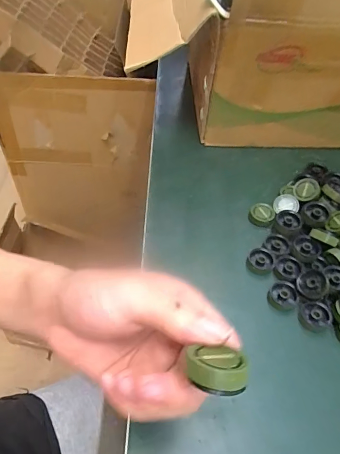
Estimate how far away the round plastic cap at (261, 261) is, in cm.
36.2
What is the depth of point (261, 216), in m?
0.391
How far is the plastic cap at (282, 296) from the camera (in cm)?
33.8
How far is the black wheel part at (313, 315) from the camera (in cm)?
32.6
